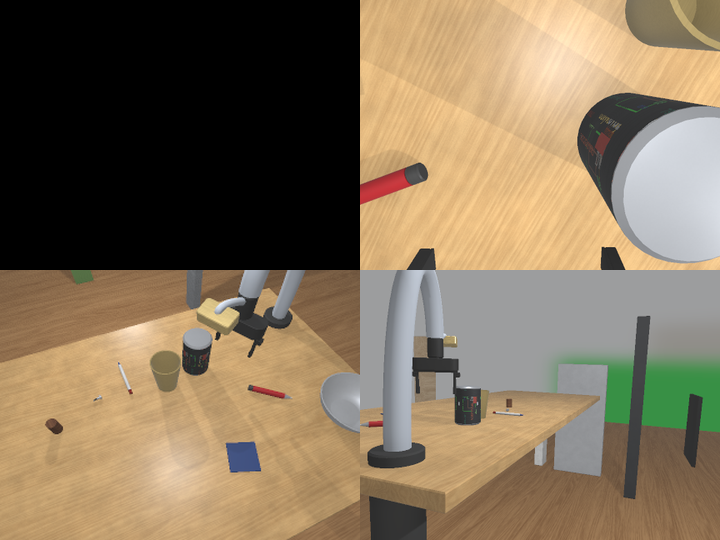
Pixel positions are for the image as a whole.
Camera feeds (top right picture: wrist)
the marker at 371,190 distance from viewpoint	22 centimetres
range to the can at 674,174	12 centimetres
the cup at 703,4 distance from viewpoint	20 centimetres
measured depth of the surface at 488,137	23 centimetres
